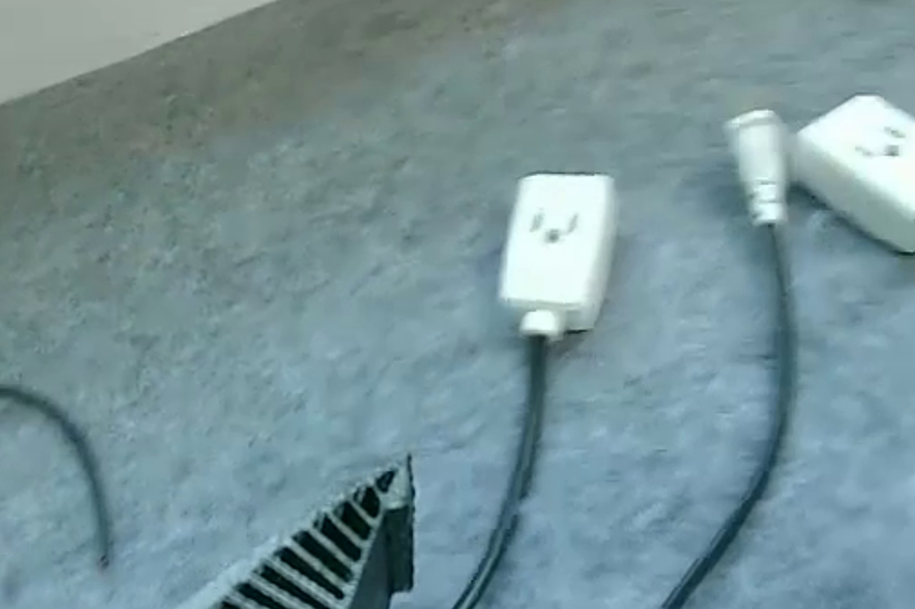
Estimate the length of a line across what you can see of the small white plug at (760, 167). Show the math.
Physical size: about 1.5 cm
Edge pixels: (739, 174), (785, 161)
Size in the image = sqrt((785 - 739)^2 + (174 - 161)^2) = 48 px
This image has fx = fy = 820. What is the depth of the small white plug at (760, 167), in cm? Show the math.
Depth = focal length * physical size / size in the image = 820 * 1.5 / 48 = 25.6 cm
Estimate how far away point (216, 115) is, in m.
0.38
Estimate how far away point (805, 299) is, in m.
0.24
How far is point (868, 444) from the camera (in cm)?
21.4
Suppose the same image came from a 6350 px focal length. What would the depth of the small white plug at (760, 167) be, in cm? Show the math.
Depth = focal length * physical size / size in the image = 6350 * 1.5 / 48 = 198.4 cm
